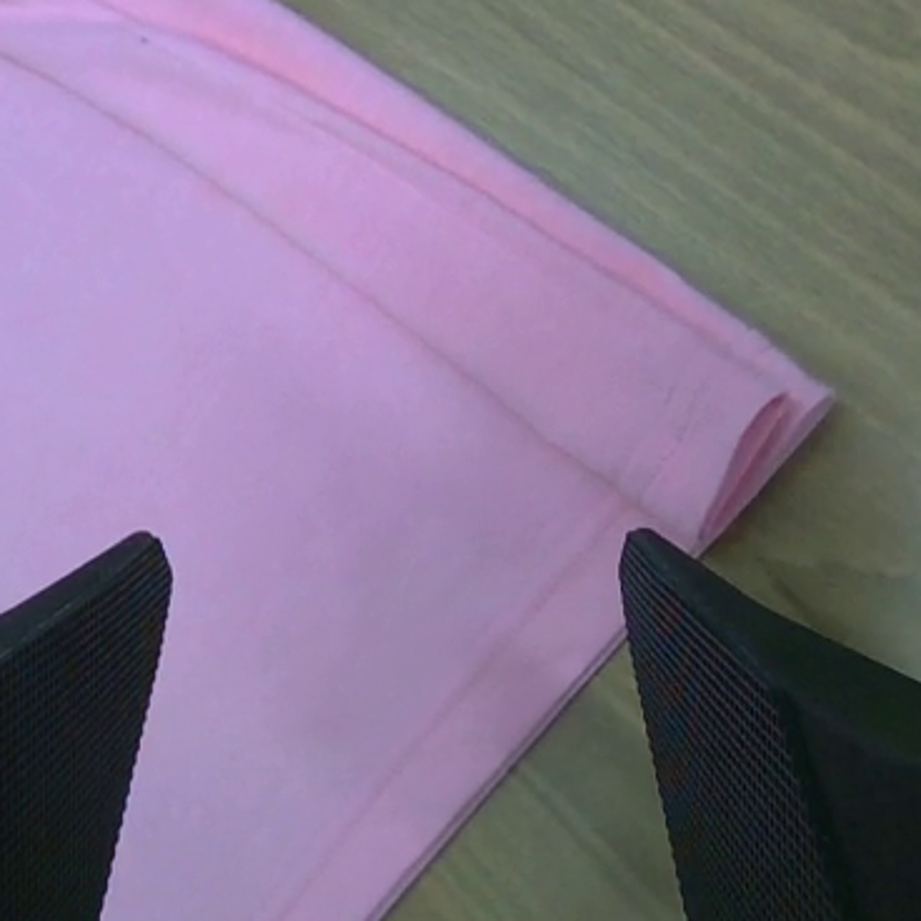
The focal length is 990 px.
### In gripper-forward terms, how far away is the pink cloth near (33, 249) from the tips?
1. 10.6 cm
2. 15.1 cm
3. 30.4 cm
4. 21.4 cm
2

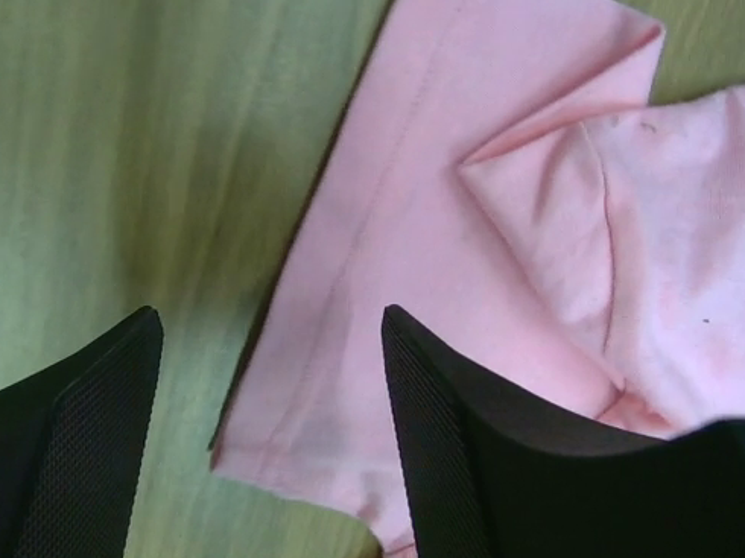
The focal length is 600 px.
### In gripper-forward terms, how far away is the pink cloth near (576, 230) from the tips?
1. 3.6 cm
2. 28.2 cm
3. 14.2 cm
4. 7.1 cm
1

